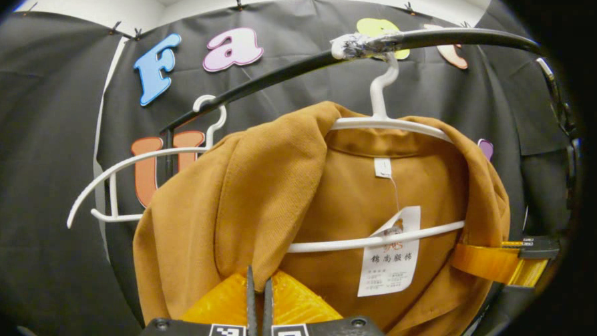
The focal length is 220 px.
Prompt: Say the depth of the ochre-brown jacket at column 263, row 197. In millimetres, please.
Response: 112 millimetres

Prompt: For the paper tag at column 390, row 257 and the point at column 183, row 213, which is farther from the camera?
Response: the paper tag at column 390, row 257

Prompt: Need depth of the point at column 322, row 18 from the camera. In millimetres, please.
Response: 592 millimetres

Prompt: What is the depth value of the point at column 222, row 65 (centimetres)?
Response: 59.2 centimetres

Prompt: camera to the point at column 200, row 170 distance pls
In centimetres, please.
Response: 11.5 centimetres

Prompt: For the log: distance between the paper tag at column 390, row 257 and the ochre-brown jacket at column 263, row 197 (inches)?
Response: 4.6 inches

